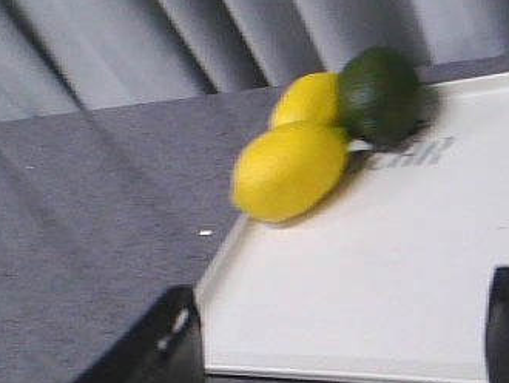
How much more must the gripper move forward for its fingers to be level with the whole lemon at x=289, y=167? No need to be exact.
About 15 inches
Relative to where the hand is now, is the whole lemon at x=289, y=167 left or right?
Left
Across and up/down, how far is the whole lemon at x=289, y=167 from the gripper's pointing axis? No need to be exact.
Left 1 inch; down 6 inches
